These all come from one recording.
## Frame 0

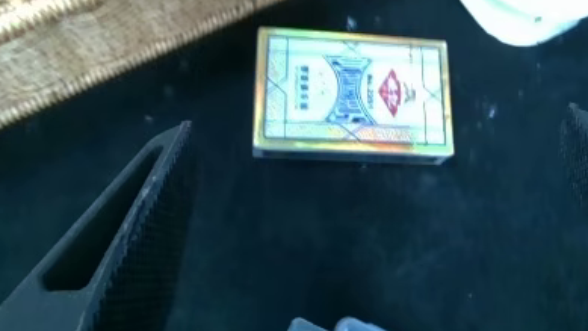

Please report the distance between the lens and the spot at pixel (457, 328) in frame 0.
225 millimeters
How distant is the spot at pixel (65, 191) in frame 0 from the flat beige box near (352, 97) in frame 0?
140 millimeters
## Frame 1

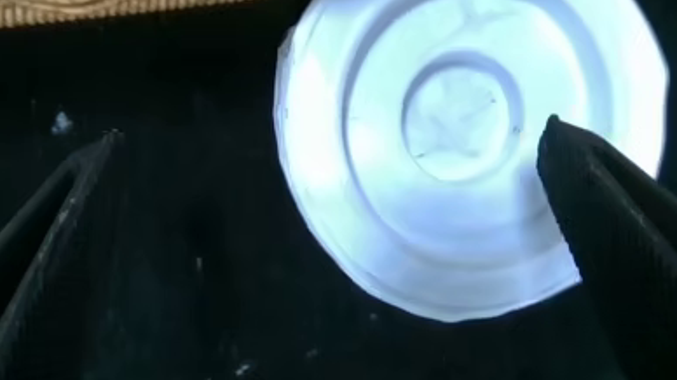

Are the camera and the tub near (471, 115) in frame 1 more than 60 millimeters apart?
Yes
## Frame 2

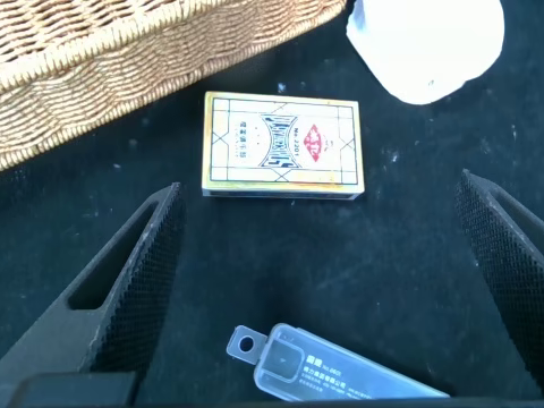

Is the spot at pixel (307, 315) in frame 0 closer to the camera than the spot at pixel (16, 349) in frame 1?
No
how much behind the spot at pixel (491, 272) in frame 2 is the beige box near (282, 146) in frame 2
121 millimeters
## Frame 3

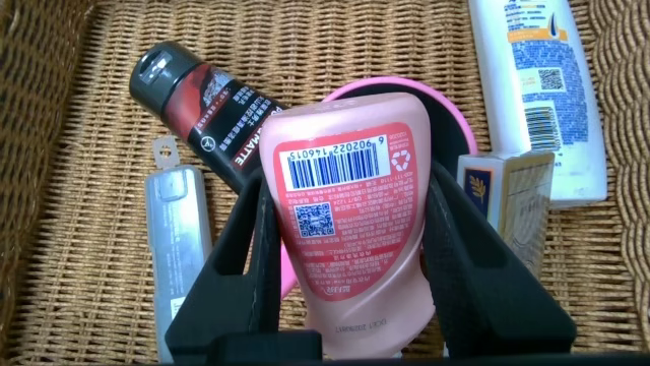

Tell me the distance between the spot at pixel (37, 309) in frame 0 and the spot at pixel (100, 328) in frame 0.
9 millimeters
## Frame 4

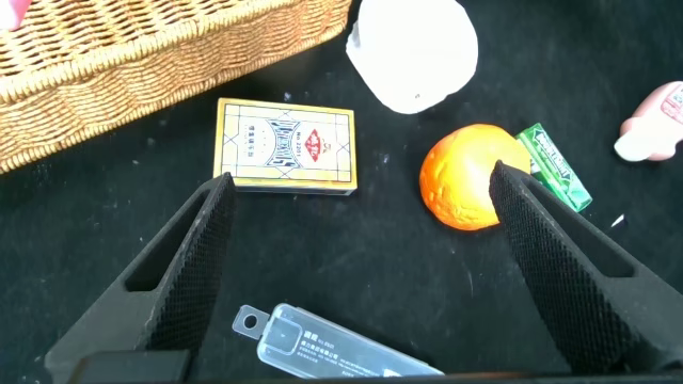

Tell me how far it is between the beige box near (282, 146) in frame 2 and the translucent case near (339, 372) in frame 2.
131 millimeters
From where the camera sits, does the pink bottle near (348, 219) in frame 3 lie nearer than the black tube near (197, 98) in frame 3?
Yes
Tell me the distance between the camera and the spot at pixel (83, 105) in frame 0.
245 millimeters
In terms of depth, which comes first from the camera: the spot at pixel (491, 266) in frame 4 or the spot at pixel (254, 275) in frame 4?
The spot at pixel (254, 275) in frame 4
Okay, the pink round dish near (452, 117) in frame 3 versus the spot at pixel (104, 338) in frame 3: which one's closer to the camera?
The pink round dish near (452, 117) in frame 3
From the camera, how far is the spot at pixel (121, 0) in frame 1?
146 millimeters
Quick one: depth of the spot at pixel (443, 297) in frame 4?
251 millimeters
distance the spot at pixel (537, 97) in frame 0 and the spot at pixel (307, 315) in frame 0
168 millimeters
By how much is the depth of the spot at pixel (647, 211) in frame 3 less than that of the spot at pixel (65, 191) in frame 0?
58 millimeters
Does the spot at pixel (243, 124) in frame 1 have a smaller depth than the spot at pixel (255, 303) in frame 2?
Yes
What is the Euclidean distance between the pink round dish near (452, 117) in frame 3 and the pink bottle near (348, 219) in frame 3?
98 millimeters
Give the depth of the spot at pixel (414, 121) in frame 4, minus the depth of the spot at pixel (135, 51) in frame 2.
98 millimeters
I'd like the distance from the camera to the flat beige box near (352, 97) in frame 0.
234 millimeters
